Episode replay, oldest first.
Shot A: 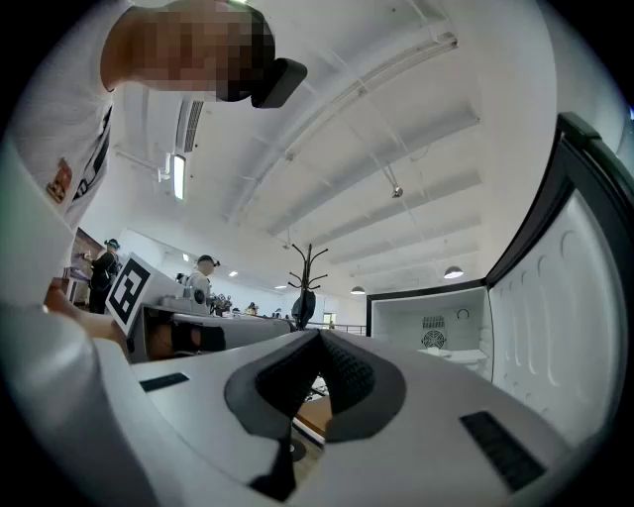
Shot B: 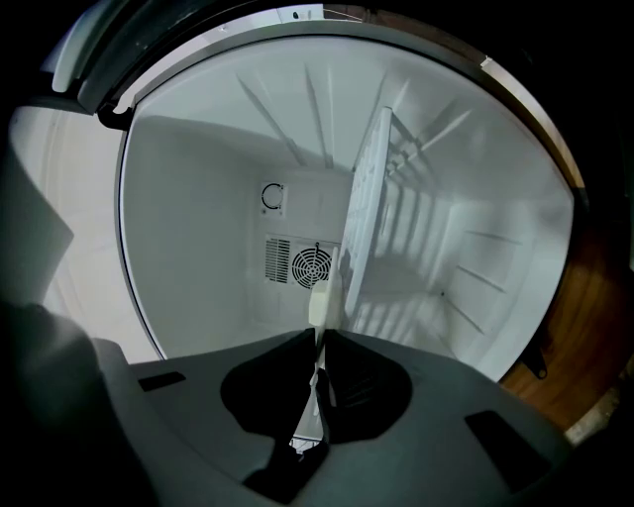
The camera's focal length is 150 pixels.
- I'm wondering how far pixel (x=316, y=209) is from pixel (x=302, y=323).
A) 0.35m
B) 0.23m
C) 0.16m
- B
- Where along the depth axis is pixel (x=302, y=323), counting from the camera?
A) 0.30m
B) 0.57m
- A
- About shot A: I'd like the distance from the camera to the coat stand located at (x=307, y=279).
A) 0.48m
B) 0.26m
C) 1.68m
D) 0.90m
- C
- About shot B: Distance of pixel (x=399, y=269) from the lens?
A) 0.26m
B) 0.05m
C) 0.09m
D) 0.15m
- A
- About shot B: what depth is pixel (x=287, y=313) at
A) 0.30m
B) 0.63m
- A
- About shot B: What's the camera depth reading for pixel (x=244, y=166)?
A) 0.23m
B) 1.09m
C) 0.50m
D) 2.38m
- A
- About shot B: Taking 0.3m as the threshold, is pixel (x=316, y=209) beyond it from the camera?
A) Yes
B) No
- B
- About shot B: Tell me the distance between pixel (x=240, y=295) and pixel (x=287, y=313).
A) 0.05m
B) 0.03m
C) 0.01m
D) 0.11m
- D
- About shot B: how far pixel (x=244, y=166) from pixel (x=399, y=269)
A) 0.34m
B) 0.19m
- A
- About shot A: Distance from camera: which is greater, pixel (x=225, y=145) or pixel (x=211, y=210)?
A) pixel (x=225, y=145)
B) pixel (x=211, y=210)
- B
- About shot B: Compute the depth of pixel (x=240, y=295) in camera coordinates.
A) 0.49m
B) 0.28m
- B
